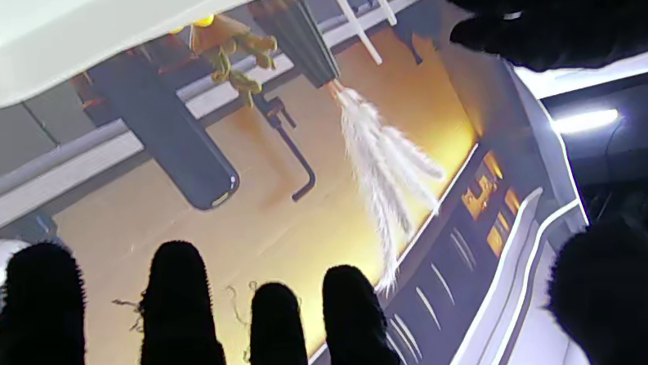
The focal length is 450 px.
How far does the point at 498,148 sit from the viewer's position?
3.752 ft

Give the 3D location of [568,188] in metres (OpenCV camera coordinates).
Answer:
(0.649, 0.019, 1.243)

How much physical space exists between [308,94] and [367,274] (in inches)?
12.12

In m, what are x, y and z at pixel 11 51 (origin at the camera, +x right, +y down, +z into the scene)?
(-0.232, -0.097, 0.320)

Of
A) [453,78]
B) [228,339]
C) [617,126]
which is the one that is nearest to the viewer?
[228,339]

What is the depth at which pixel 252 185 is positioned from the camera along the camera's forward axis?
614 mm

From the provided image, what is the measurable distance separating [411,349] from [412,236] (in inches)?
7.52

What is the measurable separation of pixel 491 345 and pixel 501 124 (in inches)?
22.58

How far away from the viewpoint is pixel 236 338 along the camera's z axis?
0.539 metres

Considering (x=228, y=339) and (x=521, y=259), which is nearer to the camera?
(x=228, y=339)

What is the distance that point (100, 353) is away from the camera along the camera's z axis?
0.441 meters

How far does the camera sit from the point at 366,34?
93.1 centimetres

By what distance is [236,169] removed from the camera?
606 millimetres

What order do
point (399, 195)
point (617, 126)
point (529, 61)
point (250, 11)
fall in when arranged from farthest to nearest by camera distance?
point (617, 126) → point (399, 195) → point (250, 11) → point (529, 61)

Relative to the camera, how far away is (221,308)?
0.537 metres

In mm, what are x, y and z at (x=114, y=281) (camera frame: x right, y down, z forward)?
(-229, 108, 467)

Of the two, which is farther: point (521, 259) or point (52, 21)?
point (521, 259)

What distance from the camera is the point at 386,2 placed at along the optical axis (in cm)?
102.4

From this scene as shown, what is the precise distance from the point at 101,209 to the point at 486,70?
1024 millimetres

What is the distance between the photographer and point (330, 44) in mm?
839

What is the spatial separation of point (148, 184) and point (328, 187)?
0.926ft

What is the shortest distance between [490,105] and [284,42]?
0.635m

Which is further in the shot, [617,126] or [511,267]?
[617,126]
